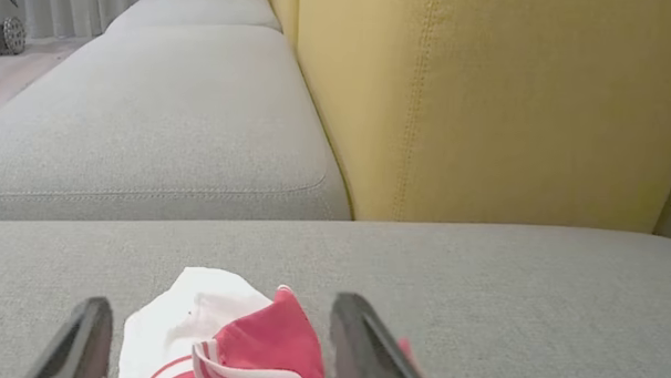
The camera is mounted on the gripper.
pixel x=141, y=339 depth estimate	281 mm
distance from camera to pixel x=147, y=43	1249 mm
pixel x=117, y=293 depth estimate	340 mm
pixel x=350, y=16 z distance from camera	797 mm
pixel x=85, y=74 z-depth	983 mm
pixel x=251, y=44/pixel x=153, y=235 closer to camera	pixel x=153, y=235
pixel x=251, y=44 / pixel x=141, y=339 distance	1097 mm
